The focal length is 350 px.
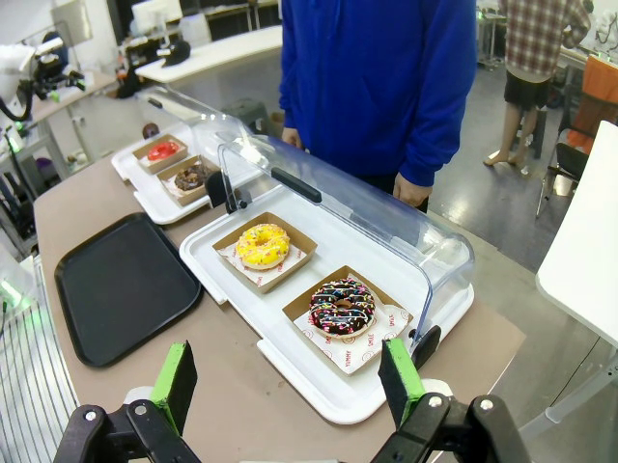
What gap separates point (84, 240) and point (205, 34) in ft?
10.719

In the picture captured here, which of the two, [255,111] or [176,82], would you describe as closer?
[176,82]

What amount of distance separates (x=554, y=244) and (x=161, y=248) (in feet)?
2.583

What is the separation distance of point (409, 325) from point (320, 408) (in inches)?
6.61

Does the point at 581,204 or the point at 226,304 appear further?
the point at 581,204

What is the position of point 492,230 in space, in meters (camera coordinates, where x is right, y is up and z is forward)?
(1.036, 0.049, 1.784)

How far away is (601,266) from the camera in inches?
20.17

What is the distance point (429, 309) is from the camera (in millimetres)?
369

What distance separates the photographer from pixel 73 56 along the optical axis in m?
2.756

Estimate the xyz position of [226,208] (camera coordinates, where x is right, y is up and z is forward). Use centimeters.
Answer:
(-17.7, 6.4, 73.0)

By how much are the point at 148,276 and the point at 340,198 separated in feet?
1.331

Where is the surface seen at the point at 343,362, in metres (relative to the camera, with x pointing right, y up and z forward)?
(0.045, -0.164, 0.441)

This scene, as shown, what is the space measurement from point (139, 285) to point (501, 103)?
3720 millimetres

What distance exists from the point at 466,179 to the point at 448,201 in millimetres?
303

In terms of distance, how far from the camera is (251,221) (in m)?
0.643

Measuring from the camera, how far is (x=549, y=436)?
934 millimetres

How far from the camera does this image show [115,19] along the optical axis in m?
2.821

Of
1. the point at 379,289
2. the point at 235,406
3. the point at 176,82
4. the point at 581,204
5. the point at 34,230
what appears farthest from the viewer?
the point at 34,230

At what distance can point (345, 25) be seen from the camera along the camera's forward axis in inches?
20.85

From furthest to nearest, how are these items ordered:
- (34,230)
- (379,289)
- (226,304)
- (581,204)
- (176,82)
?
(34,230), (176,82), (581,204), (226,304), (379,289)

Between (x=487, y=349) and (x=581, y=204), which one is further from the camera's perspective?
(x=581, y=204)

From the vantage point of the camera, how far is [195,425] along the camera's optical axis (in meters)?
0.403

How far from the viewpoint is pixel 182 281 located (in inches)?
23.21
